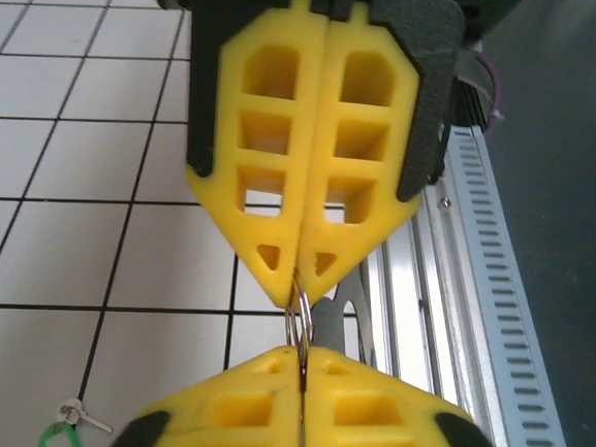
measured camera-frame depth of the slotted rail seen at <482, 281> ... 33.9 cm
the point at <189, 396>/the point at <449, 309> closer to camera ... the point at <189, 396>
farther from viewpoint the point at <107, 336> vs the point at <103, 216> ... the point at <103, 216>
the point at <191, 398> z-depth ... 6.8 cm
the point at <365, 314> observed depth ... 32.1 cm
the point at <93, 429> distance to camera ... 27.4 cm
